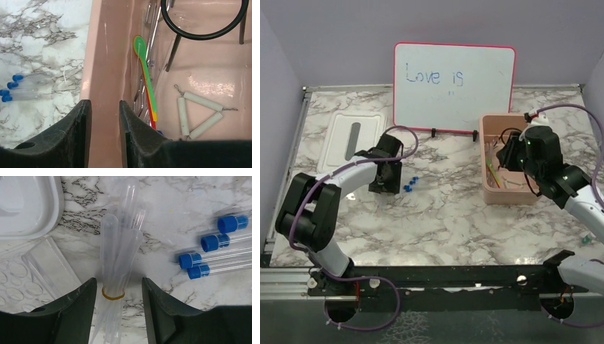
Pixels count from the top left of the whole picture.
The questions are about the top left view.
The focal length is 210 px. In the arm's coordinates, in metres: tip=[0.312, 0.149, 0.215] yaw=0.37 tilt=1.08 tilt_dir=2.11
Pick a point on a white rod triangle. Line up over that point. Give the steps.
White rod triangle: pixel (199, 113)
Spot straight below the gripper: (144, 110)
Offset right in the picture ≈ 0.077 m
Offset up in the picture ≈ -0.005 m
Picture right, in the arm's axes = (cos(yaw), sin(yaw)) = (cos(0.37), sin(0.37)) = (0.932, 0.362)
Picture up, in the arm's axes = (-sin(yaw), cos(yaw)) = (-0.362, 0.932)
Move = offset right * picture right + offset up * picture up = 0.077 * (0.932, 0.362) + (-0.005) * (-0.362, 0.932) = (0.074, 0.023) m
Target = tip + move = (0.312, 0.149) + (0.074, 0.023) = (0.386, 0.172) m
Distance to move = sqrt(0.074^2 + 0.023^2) = 0.077 m
Lined up before moving (within 0.02 m)? 0.077 >= 0.02, so no
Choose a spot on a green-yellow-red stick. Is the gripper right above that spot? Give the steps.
Green-yellow-red stick: pixel (147, 74)
Spot straight below the gripper: (144, 110)
Offset right in the picture ≈ 0.008 m
Offset up in the picture ≈ 0.051 m
Picture right, in the arm's axes = (cos(yaw), sin(yaw)) = (cos(0.37), sin(0.37)) = (0.932, 0.362)
Picture up, in the arm's axes = (-sin(yaw), cos(yaw)) = (-0.362, 0.932)
Move = offset right * picture right + offset up * picture up = 0.008 * (0.932, 0.362) + 0.051 * (-0.362, 0.932) = (-0.011, 0.050) m
Target = tip + move = (0.312, 0.149) + (-0.011, 0.050) = (0.301, 0.199) m
Distance to move = sqrt((-0.011)^2 + 0.050^2) = 0.051 m
Lined up (within 0.02 m)? 0.051 >= 0.02, so no
